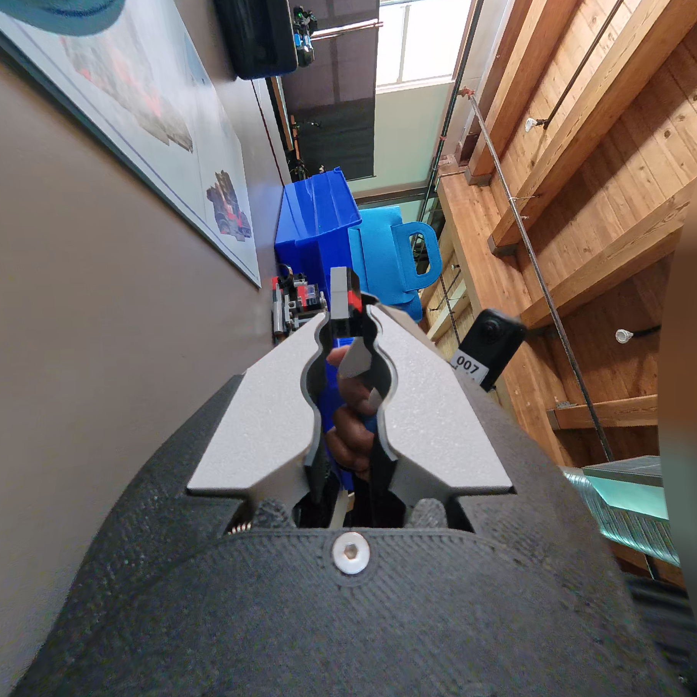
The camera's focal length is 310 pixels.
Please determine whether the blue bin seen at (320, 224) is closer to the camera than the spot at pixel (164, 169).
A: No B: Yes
A

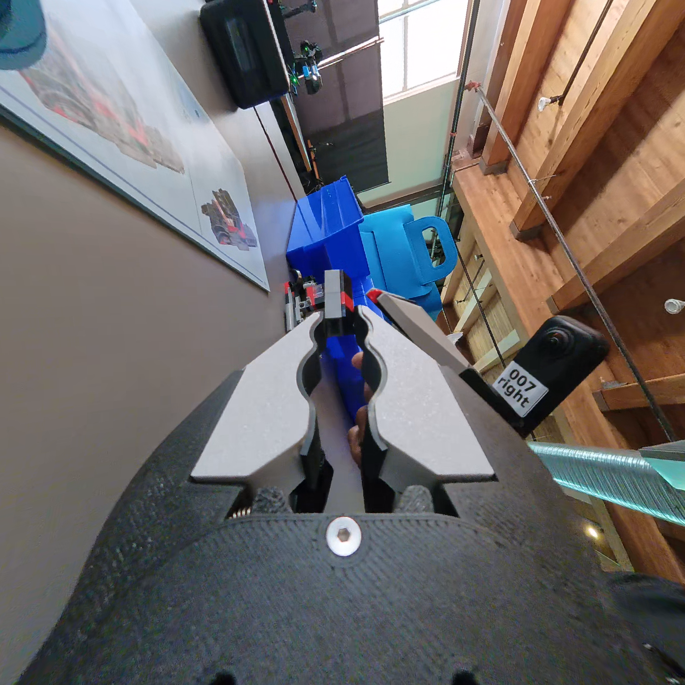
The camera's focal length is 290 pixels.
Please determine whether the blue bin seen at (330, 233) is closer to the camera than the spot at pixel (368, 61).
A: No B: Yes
B

